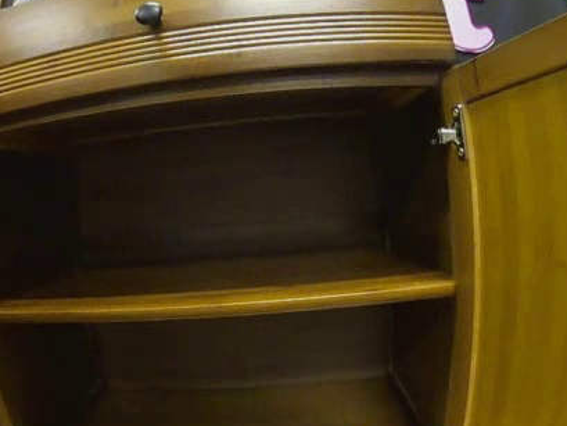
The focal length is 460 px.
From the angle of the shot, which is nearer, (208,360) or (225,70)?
(225,70)

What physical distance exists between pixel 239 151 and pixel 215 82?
39.7 cm

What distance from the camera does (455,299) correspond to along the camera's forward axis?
17.82 inches

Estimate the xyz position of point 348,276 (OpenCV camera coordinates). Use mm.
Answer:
(78, 85, 519)

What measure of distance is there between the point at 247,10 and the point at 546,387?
0.471m

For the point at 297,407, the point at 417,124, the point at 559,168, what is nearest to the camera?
the point at 559,168

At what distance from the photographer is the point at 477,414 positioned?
39.4 cm

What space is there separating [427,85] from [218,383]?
2.444 ft

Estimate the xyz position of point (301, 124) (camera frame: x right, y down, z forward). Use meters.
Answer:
(0.035, -0.188, 0.813)

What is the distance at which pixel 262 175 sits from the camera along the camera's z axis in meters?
0.813

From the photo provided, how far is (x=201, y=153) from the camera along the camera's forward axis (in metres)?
0.803

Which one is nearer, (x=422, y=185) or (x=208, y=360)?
(x=422, y=185)

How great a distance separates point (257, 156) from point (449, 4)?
2.469 ft

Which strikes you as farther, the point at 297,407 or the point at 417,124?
the point at 297,407

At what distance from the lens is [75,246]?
773mm

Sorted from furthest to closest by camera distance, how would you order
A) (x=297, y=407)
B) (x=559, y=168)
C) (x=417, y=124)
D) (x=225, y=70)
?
(x=297, y=407) > (x=417, y=124) > (x=225, y=70) > (x=559, y=168)

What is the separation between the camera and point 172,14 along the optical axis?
1.326 ft

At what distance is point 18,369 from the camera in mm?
525

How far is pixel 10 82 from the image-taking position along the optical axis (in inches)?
15.60

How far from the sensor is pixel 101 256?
0.789 metres

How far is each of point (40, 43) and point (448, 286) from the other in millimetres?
527

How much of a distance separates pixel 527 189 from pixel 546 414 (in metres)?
0.204

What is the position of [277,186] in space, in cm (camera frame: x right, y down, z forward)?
(-1.0, -5.5, 81.5)
